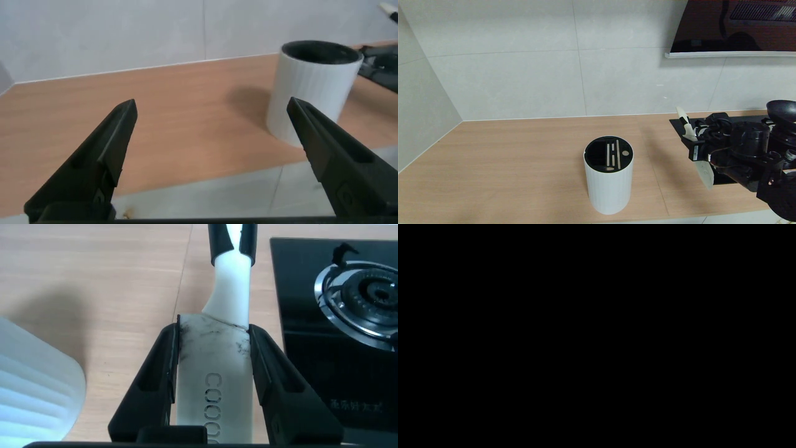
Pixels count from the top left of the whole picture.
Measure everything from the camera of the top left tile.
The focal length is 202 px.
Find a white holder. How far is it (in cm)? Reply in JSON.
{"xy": [311, 93], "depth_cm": 38.1}
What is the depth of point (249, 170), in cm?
41.8
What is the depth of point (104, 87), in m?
0.73
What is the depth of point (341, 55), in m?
0.40
